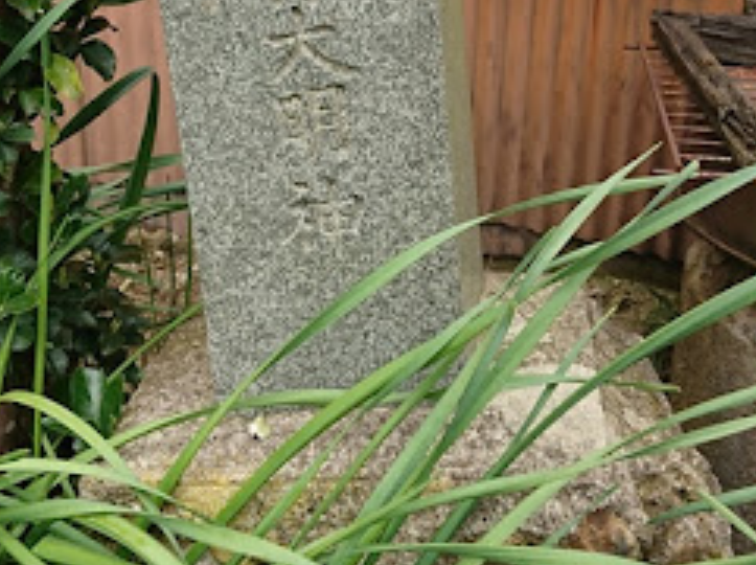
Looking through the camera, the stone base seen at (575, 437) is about 98 cm away.
